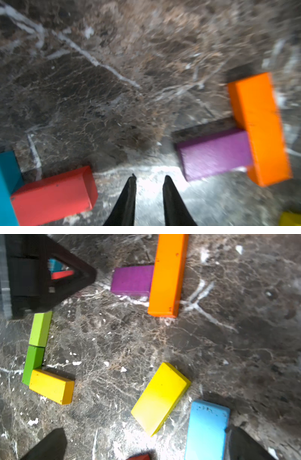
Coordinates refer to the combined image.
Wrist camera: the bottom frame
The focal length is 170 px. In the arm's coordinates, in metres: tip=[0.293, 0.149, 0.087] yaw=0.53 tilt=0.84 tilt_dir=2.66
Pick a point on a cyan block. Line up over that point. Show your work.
Cyan block: pixel (206, 436)
Where the gripper would land: (188, 413)
Error right in the image ≈ 0.018 m
Error up in the image ≈ -0.012 m
Image right, in the arm's axes = (cos(yaw), sin(yaw)) = (cos(0.53), sin(0.53)) = (0.863, 0.506)
Image up, in the arm's axes = (-sin(yaw), cos(yaw)) = (-0.506, 0.863)
Move = error right × image right + error up × image up = 0.018 × (0.863, 0.506) + (-0.012) × (-0.506, 0.863) = (0.022, -0.001) m
Goal = tip + move = (0.293, 0.149) + (0.022, -0.001) = (0.315, 0.148) m
Distance to move = √(0.022² + (-0.001)²) = 0.022 m
Lined up already (within 0.02 m)? 0.022 ≥ 0.02, so no
